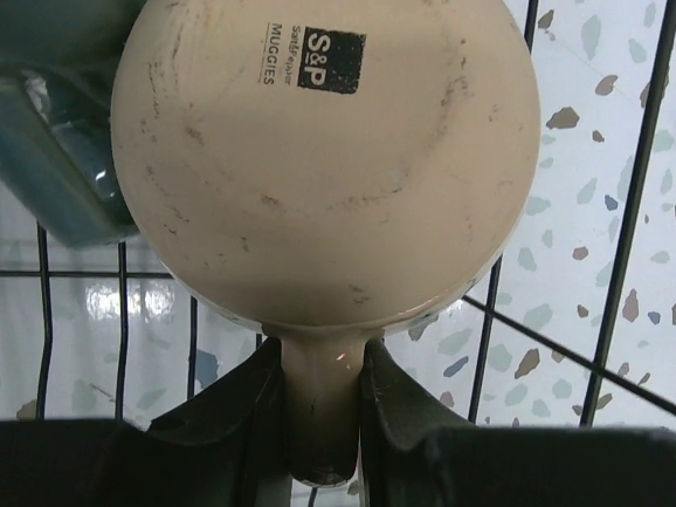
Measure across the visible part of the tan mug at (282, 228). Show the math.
Physical size ≈ 8.0 cm
Endpoints: (139, 228), (512, 228)
Size in the image = 512 - 139 = 373 px
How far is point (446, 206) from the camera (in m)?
0.092
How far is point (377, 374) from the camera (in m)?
0.100
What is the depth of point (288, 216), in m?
0.090
